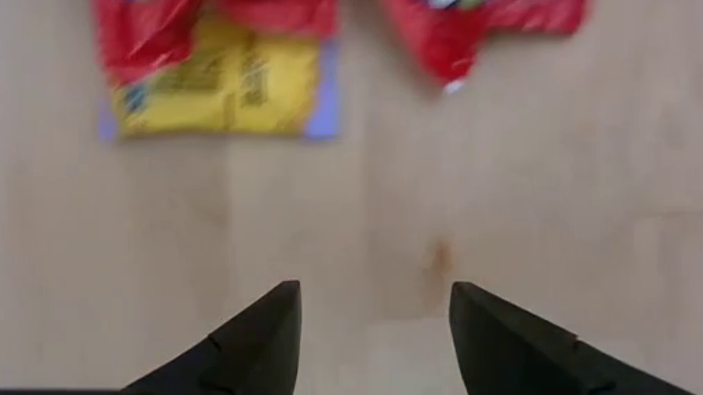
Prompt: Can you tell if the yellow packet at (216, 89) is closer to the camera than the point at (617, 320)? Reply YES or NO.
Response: YES

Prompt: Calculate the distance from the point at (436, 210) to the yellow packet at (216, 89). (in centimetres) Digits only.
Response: 8.2

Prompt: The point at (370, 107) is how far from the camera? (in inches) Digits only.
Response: 6.0

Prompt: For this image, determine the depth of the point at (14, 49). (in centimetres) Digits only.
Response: 14.7

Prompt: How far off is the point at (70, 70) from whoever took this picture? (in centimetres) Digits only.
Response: 14.8

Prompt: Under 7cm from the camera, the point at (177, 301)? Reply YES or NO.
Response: NO

